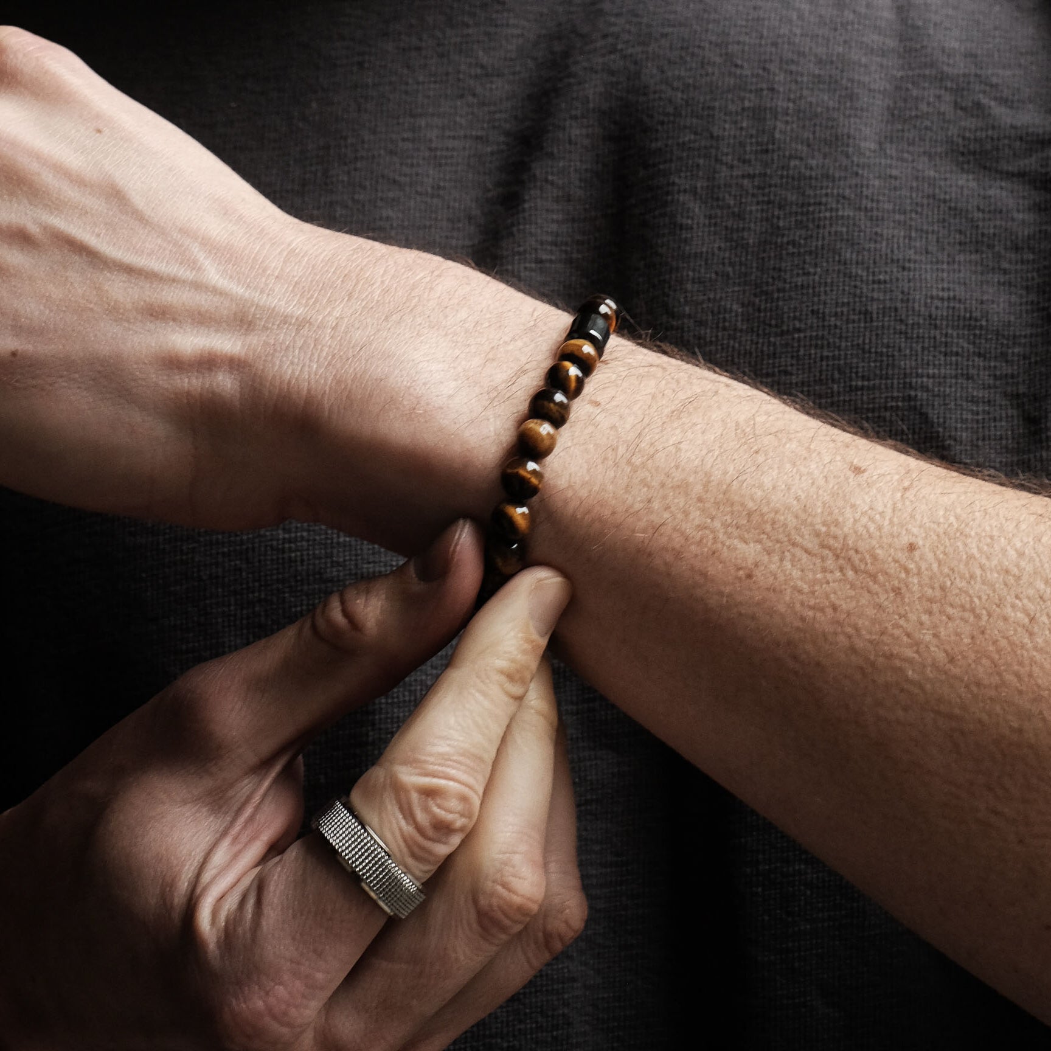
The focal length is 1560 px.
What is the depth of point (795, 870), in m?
0.346
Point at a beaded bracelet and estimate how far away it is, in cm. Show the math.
Position in the image: (544, 438)
Opposite edges: (478, 600), (600, 295)
Span in pixels = sqrt((600 - 478)^2 + (600 - 295)^2) = 328 px
Real span ≈ 6.4 cm
Distance = focal length * real span / span in pixels = 1560 * 6.4 / 328 = 30.4 cm
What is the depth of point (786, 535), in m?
0.290
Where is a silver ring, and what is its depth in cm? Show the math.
Position in the image: (368, 860)
Opposite edges: (325, 808), (411, 910)
Span in pixels = sqrt((411 - 325)^2 + (910 - 808)^2) = 133 px
Real span ≈ 2.4 cm
Distance = focal length * real span / span in pixels = 1560 * 2.4 / 133 = 28.2 cm
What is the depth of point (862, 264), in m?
0.373
